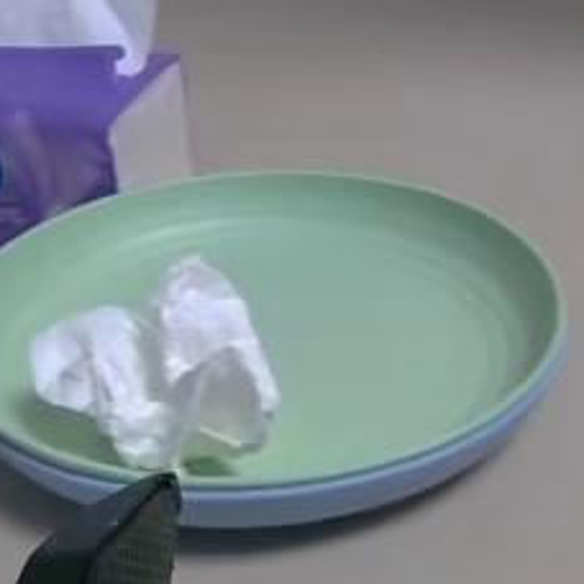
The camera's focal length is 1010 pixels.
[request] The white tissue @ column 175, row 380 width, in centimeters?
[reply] 5.3 centimeters.
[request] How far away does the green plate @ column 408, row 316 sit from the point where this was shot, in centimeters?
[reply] 36.9 centimeters.
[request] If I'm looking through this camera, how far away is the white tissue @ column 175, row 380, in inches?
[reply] 10.7 inches.
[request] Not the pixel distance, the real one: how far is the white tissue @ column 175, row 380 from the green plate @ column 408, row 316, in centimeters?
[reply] 11.9 centimeters.
